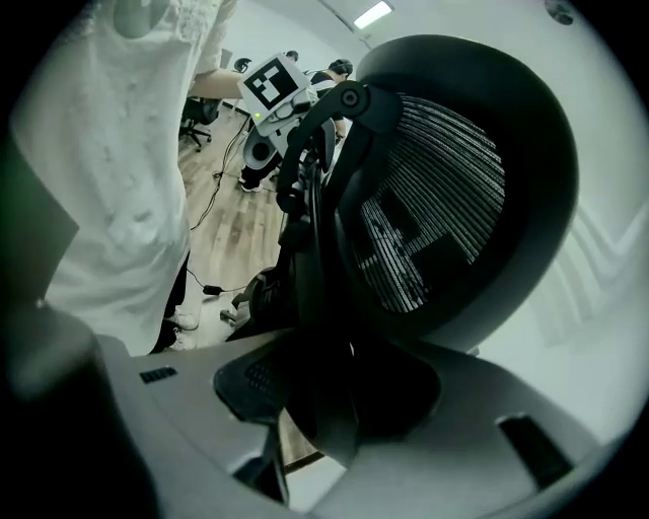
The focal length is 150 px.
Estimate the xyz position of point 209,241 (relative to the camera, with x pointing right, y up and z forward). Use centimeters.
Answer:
(-92.8, 12.2, 107.1)

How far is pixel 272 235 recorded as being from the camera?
1496 mm

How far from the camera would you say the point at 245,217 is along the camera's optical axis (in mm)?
1406

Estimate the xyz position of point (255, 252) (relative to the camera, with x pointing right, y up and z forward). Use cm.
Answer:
(-60.6, 3.4, 128.2)

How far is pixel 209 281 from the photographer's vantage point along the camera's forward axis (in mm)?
945

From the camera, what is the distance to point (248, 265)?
1.193m

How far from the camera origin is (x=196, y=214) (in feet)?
3.570

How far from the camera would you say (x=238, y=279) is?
3.565ft

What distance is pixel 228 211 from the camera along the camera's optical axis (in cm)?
131.5

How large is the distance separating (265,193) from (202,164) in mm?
853

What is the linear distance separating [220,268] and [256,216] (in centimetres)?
68.4

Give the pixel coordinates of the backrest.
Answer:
(435, 213)

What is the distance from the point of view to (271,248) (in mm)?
1407
